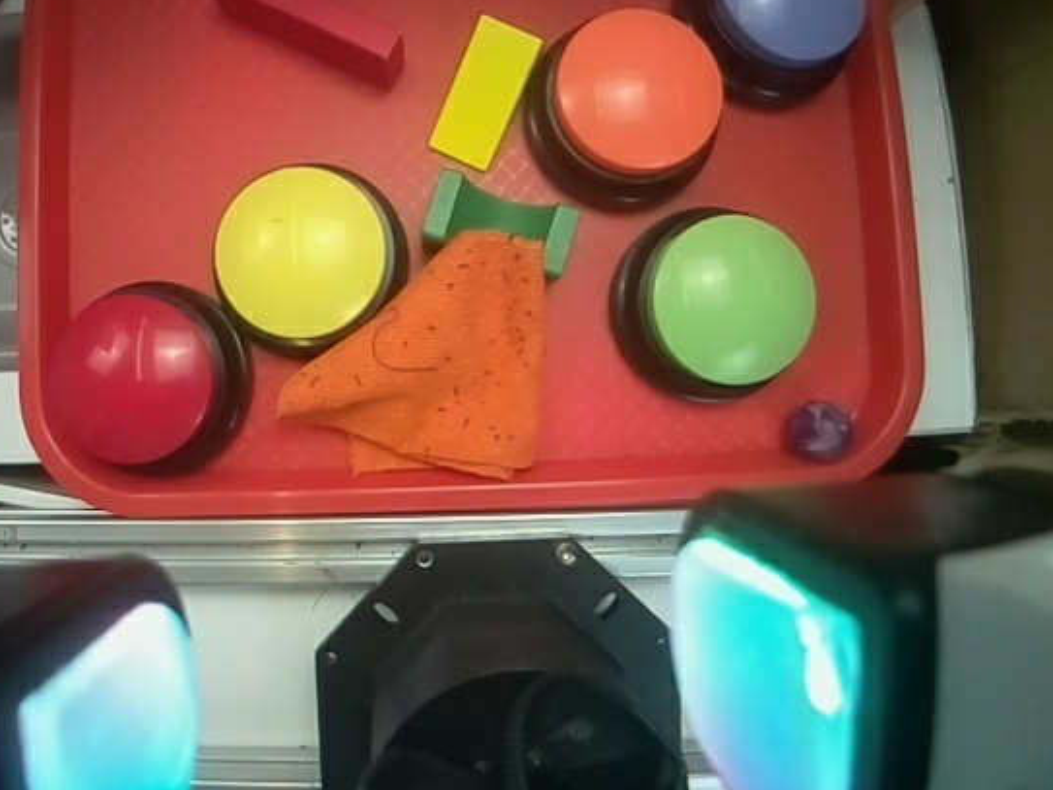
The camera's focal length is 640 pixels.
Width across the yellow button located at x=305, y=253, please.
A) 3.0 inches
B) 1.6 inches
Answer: A
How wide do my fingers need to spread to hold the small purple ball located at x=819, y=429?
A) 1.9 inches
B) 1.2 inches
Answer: B
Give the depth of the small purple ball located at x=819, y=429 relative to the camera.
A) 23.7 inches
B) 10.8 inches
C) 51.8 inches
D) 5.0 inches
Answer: B
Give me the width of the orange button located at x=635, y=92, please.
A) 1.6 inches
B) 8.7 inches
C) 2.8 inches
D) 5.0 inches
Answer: C
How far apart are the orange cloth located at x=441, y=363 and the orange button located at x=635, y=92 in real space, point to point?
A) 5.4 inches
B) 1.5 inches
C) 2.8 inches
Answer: A
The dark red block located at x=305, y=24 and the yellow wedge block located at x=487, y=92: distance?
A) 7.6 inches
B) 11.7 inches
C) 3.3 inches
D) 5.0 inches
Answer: C
